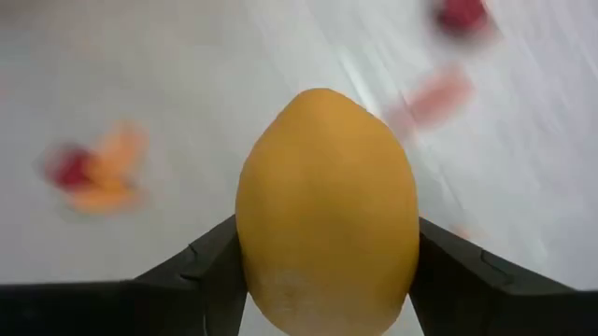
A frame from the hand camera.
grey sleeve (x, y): No grey sleeve in this image.
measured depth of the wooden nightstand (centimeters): Not in the image.
the spot at pixel (537,192) camera depth (centimeters): 18.1
camera depth of the spot at pixel (25,212) (centimeters): 25.3
spatial distance the spot at pixel (383,95) to the yellow-orange fruit at (325,210) (centimeters): 14.9
